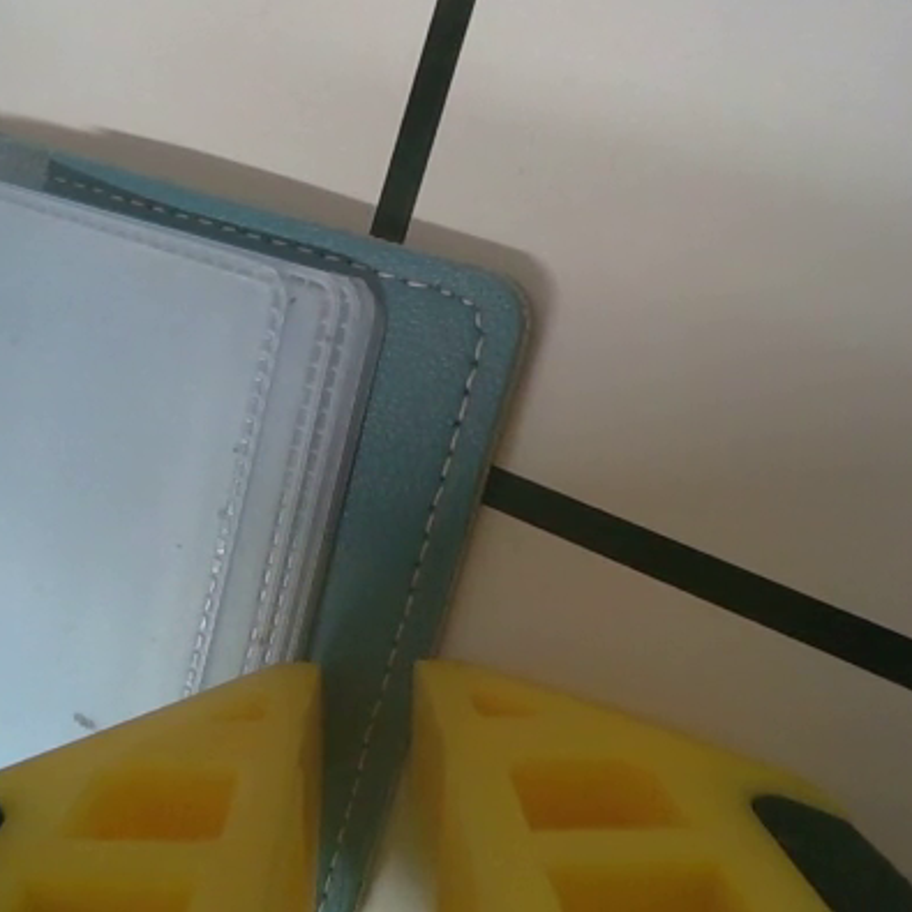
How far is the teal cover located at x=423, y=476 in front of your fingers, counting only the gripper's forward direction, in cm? The teal cover located at x=423, y=476 is 0.6 cm ahead.
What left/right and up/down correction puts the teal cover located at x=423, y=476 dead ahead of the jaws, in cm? 0.5 cm right and 2.4 cm up.
